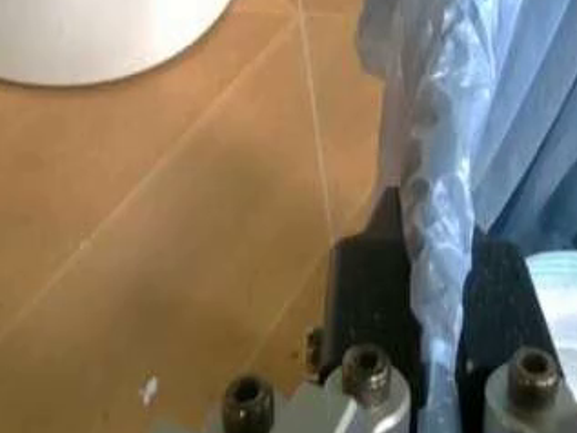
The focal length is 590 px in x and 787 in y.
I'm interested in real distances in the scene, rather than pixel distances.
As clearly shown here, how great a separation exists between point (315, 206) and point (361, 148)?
66 millimetres

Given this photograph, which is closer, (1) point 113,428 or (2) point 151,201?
(1) point 113,428

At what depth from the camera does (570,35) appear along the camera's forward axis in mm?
169

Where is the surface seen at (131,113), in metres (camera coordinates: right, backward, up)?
(-0.129, -0.516, 0.065)

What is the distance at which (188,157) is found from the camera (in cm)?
50.7

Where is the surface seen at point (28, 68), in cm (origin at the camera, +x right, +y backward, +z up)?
(-20.5, -49.9, 8.9)

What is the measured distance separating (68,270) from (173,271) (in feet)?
0.24

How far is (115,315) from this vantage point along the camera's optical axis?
1.465ft

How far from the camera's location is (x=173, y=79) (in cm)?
53.5

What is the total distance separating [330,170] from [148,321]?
180mm

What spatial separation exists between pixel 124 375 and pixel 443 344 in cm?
36.6

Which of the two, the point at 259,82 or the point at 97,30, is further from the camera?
the point at 259,82

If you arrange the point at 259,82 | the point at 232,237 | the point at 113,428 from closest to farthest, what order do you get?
1. the point at 113,428
2. the point at 232,237
3. the point at 259,82

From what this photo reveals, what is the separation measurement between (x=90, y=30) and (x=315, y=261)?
0.22 m

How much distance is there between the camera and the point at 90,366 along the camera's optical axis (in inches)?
16.94

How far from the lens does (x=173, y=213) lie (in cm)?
48.5

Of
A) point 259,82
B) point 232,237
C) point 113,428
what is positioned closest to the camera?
point 113,428

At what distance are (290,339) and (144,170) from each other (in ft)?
0.52

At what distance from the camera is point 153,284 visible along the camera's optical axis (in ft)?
1.50

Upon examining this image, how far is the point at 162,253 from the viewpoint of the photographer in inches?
18.52

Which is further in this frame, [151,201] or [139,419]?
[151,201]

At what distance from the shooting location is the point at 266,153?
0.52 metres

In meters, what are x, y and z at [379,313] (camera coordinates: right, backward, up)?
(0.017, -0.104, -0.013)
